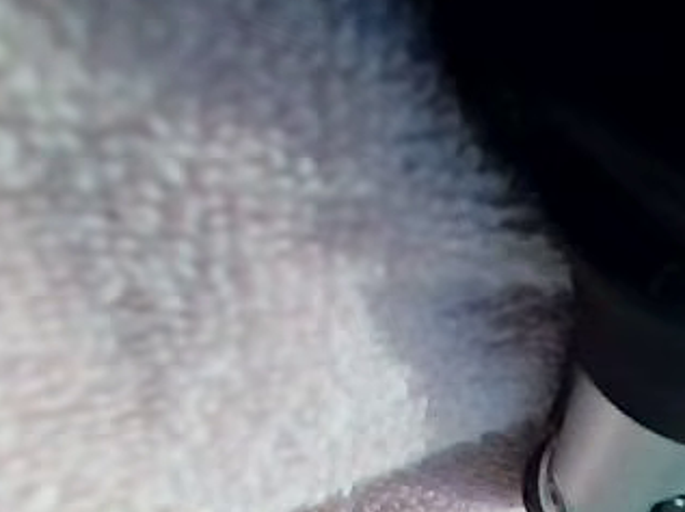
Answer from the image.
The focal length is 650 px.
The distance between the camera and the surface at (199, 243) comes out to 0.094 meters.
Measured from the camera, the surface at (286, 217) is 0.094 meters away.
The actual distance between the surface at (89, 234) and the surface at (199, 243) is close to 0.013 meters.
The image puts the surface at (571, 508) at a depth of 0.086 meters.
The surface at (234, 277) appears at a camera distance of 0.096 meters.
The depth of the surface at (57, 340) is 0.095 meters.
